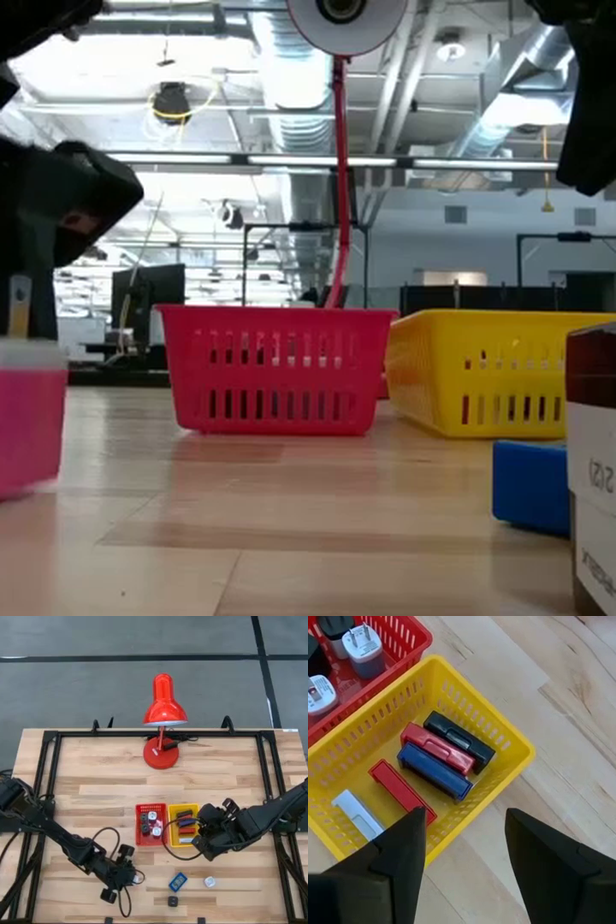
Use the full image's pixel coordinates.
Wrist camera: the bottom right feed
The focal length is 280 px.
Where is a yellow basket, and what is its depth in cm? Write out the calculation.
Position in the image: (509, 736)
Opposite edges: (349, 717), (462, 830)
Apparent size = √((462 − 349)² + (830 − 717)²) = 160 px
Real size ≈ 11.3 cm
Depth = focal length × real size ÷ apparent size = 280 × 11.3 ÷ 160 = 19.8 cm
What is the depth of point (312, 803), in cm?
20.2
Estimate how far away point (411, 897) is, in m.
0.080
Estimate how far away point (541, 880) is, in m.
0.077
